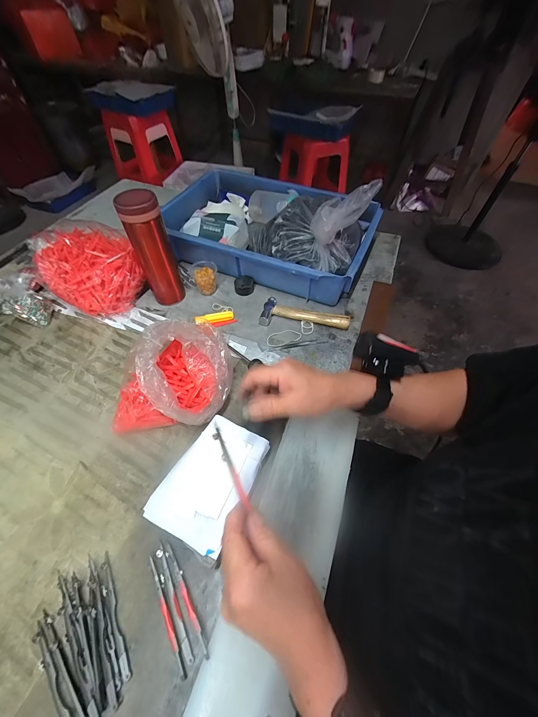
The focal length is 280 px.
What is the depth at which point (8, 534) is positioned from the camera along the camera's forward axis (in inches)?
12.68

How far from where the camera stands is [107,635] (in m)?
0.27

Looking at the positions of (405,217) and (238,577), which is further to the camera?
(405,217)

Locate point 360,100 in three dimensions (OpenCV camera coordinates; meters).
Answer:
(0.569, -1.604, 1.732)

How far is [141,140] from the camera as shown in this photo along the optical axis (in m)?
1.70

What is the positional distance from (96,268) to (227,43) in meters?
1.77

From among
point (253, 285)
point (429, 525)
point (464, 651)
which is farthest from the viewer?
point (253, 285)

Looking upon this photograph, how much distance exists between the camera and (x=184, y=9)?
142.6 cm

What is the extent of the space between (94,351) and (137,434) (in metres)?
0.18

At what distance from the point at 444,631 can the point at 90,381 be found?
49.4 cm

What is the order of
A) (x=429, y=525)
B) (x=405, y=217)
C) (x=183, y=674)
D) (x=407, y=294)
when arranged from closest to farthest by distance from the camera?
1. (x=429, y=525)
2. (x=183, y=674)
3. (x=407, y=294)
4. (x=405, y=217)

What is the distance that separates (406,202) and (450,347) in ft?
4.12

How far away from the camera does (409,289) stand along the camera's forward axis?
1.53 meters

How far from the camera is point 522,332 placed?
4.470ft

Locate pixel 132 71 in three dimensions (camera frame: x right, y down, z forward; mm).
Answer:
(-921, -1937, 1879)

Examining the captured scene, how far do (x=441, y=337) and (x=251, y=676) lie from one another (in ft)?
4.58

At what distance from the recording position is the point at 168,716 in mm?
241

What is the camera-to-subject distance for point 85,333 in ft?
1.63

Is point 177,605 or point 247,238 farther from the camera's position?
point 247,238

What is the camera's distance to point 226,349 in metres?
0.40

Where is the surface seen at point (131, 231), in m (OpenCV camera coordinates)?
(-0.208, -0.192, 0.423)

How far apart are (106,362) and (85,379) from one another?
1.59 inches

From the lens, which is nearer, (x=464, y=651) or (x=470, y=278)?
(x=464, y=651)
